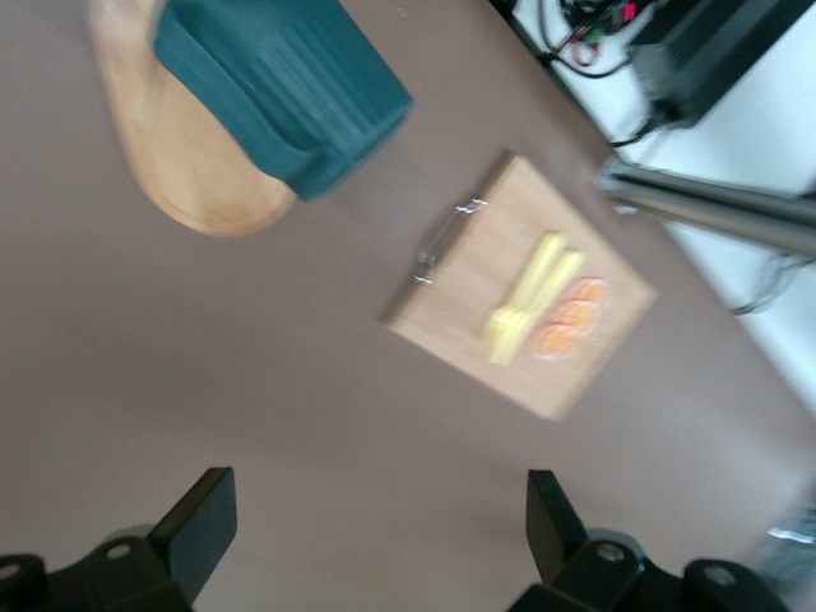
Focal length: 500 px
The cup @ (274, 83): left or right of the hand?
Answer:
left
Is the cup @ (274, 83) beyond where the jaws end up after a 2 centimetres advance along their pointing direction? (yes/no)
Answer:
yes
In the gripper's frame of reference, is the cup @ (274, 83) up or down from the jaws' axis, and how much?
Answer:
up by 15.1 centimetres
